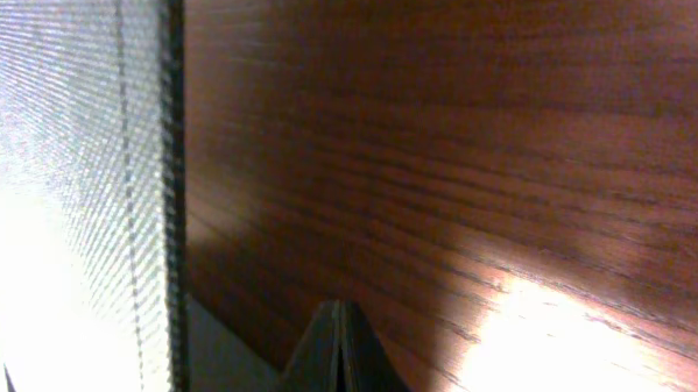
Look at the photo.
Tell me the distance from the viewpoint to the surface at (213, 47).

Maybe 167 mm.

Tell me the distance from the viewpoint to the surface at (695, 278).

Maybe 78 mm.

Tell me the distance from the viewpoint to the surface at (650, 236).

Maybe 82 mm.

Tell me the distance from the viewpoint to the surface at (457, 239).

Maybe 109 mm.

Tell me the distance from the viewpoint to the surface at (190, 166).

Maybe 198 mm.

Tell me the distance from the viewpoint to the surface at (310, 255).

Maybe 150 mm.

